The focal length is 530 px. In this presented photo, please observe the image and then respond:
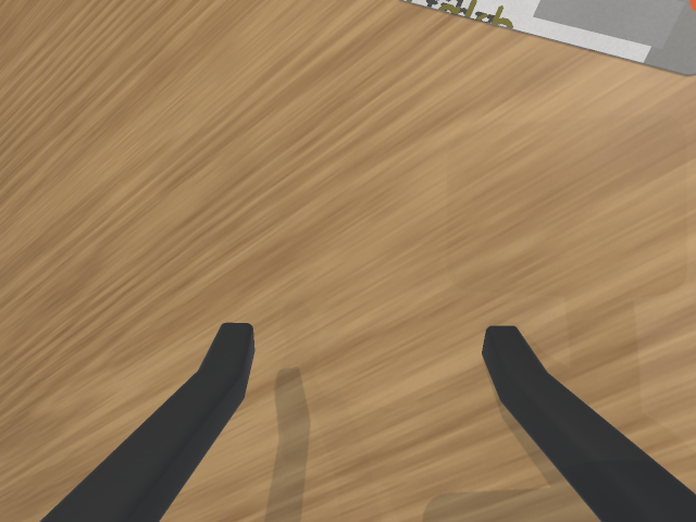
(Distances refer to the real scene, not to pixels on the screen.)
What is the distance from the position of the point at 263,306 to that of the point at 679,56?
0.441 ft

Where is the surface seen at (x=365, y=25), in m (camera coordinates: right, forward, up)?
(0.006, 0.162, 0.073)

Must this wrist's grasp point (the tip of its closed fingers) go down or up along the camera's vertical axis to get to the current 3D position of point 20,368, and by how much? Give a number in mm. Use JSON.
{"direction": "down", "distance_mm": 26}

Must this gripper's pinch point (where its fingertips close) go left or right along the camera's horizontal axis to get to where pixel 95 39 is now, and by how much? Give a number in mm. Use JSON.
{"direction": "left", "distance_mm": 109}

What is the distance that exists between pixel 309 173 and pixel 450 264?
0.180 ft

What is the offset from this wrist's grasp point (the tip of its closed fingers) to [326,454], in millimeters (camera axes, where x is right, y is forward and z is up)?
(-12, 27, -39)

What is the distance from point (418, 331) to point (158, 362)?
0.334 feet

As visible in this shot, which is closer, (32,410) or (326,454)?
(326,454)

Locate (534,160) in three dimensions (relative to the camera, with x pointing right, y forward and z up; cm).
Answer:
(5.0, 14.0, 2.7)

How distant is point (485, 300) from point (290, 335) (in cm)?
6.4

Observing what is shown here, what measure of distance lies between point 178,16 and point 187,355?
12.5 cm

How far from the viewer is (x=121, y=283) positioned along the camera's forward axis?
0.205 m

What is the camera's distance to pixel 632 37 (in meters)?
0.130

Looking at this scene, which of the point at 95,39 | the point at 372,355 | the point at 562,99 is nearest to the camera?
the point at 562,99

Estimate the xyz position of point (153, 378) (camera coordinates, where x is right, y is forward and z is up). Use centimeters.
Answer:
(-7.2, 19.6, -4.4)

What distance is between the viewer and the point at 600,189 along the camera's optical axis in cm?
13.3

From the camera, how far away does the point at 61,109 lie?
223mm

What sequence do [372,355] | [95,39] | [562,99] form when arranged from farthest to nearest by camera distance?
[95,39] → [372,355] → [562,99]

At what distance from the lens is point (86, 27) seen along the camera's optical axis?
21.7 centimetres

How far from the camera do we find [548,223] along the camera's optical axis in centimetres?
13.8

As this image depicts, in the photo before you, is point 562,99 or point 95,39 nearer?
point 562,99

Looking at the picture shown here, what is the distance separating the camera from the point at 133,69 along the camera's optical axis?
0.205 m

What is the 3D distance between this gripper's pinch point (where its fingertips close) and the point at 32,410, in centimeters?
17.2

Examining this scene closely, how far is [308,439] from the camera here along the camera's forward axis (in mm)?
167

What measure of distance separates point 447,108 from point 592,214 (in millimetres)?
49

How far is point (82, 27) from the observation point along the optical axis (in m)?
0.219
